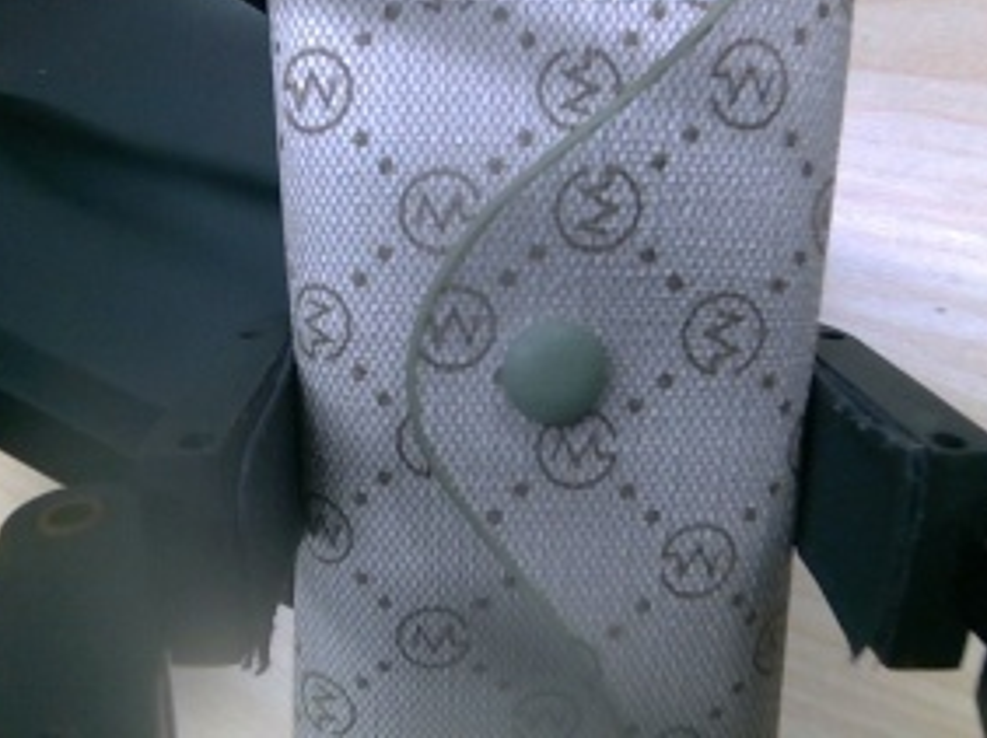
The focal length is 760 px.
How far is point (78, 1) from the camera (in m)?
0.24
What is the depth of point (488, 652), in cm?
8.3
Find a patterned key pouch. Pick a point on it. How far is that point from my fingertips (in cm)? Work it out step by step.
Where the fingertips would meet: pixel (524, 362), depth: about 11.2 cm
Patterned key pouch: pixel (561, 131), depth: about 7.2 cm
Ahead = object depth - fingertip depth = 7.2 - 11.2 = -4.0 cm
Right of the fingertips: about 0.0 cm
Down from the fingertips: about -2.4 cm
Distance = sqrt(ahead^2 + right^2 + down^2) = sqrt((-4.0)^2 + 0.0^2 + (-2.4)^2) = 4.7 cm
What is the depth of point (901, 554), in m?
0.07
